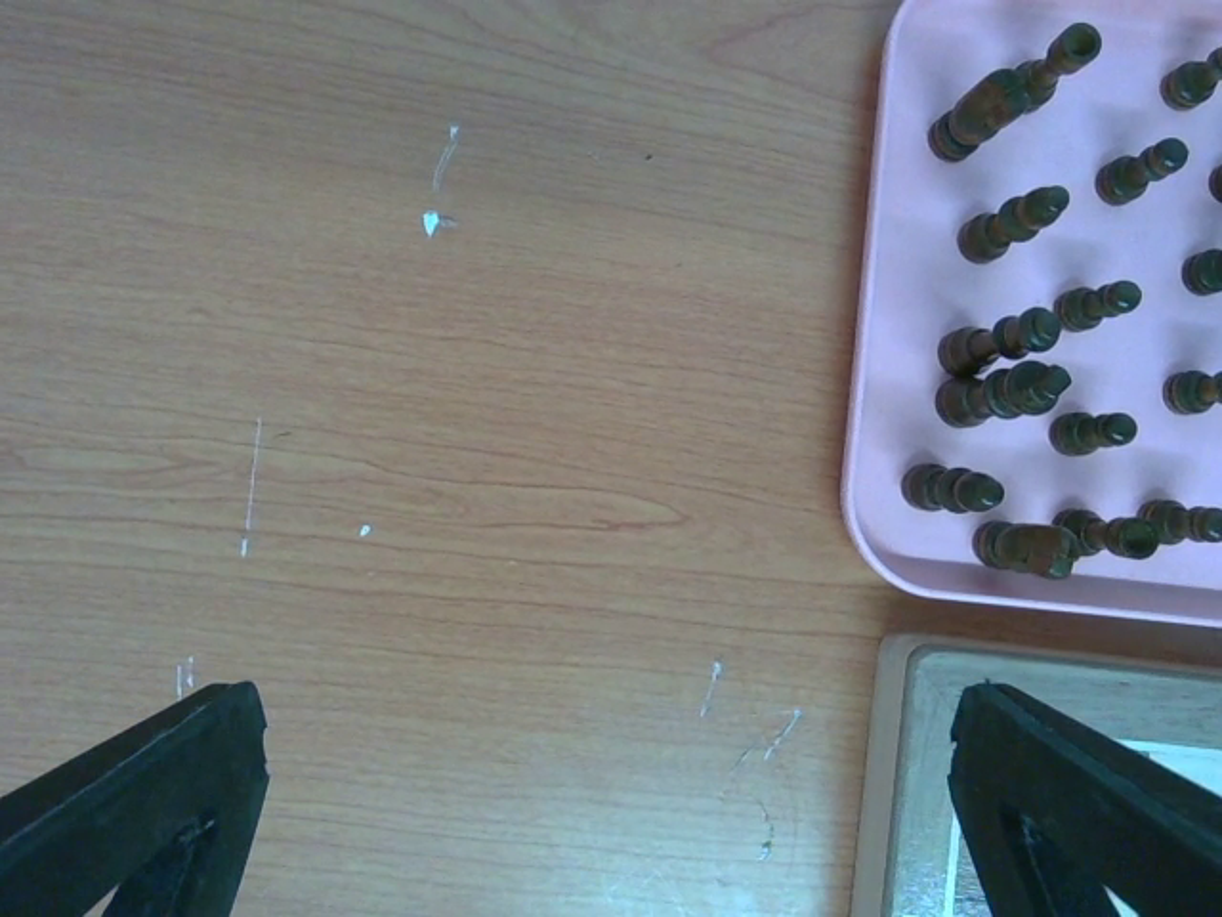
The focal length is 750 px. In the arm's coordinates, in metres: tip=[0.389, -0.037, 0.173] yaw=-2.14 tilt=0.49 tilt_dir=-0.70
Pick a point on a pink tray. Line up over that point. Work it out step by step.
Pink tray: pixel (1104, 113)
Spot straight below the gripper: (576, 590)
Error right in the image ≈ 0.190 m
Error up in the image ≈ 0.169 m
Image right, in the arm's axes = (cos(yaw), sin(yaw)) = (cos(-2.14), sin(-2.14)) = (-0.539, -0.842)
Image up, in the arm's axes = (-sin(yaw), cos(yaw)) = (0.842, -0.539)
Move = error right × image right + error up × image up = 0.190 × (-0.539, -0.842) + 0.169 × (0.842, -0.539) = (0.040, -0.251) m
Goal = tip + move = (0.389, -0.037) + (0.040, -0.251) = (0.429, -0.288) m
Length of the move = √(0.040² + (-0.251)²) = 0.254 m
Lined up to begin with (within 0.02 m)? 0.254 ≥ 0.02, so no
